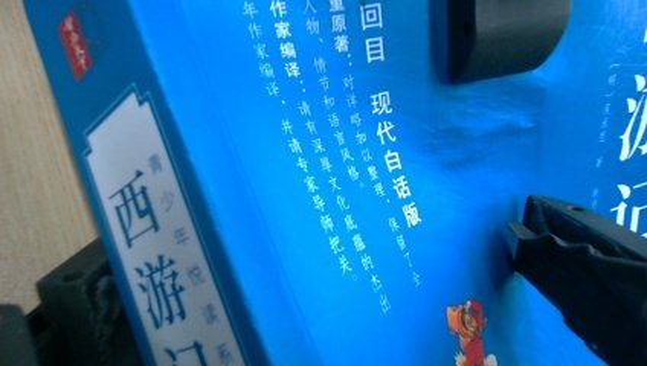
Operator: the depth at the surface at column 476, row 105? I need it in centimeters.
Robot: Roughly 8.2 cm.
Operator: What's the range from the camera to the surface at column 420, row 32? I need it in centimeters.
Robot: It's about 7.3 cm away.
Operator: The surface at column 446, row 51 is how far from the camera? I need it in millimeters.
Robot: Approximately 75 mm.
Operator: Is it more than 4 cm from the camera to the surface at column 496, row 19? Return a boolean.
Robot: true
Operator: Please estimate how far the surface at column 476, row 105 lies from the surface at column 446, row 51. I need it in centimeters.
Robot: Around 1.6 cm, point to point.
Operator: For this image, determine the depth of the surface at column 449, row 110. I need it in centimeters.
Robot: Roughly 8.0 cm from the viewpoint.
